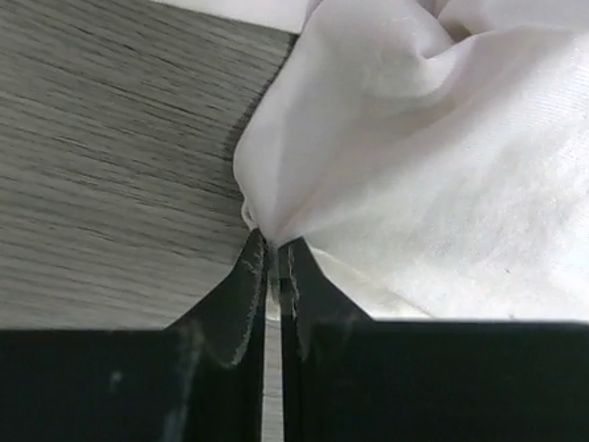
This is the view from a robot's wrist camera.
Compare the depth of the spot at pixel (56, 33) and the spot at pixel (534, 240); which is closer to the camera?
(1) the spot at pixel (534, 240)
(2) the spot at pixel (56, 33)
2

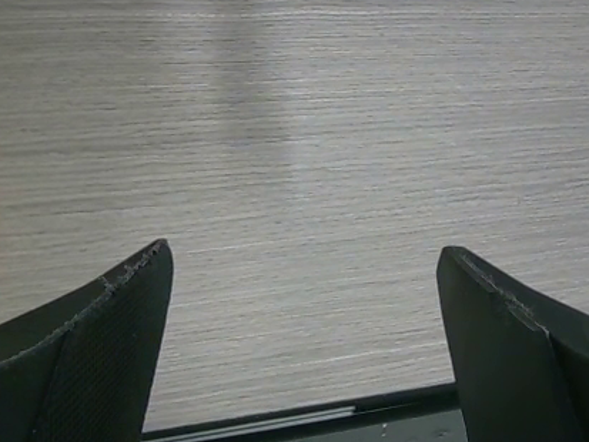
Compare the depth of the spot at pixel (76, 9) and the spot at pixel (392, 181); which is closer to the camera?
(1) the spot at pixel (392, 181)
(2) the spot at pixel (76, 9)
2

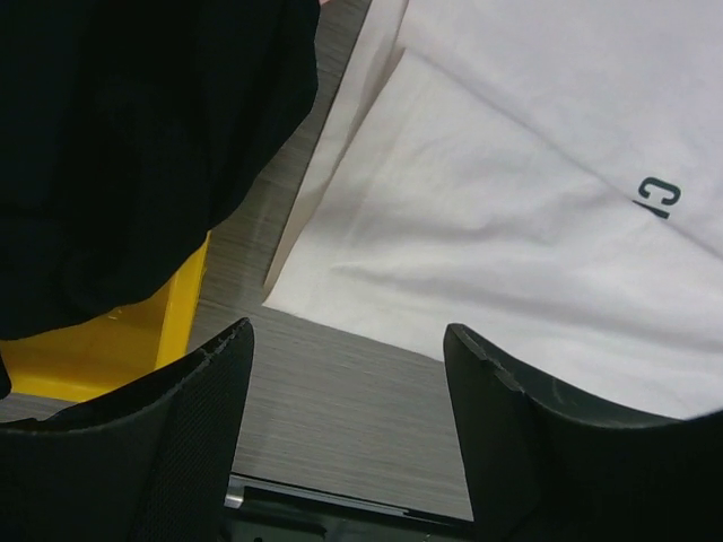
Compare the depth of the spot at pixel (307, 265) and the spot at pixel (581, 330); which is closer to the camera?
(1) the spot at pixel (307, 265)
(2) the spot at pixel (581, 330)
1

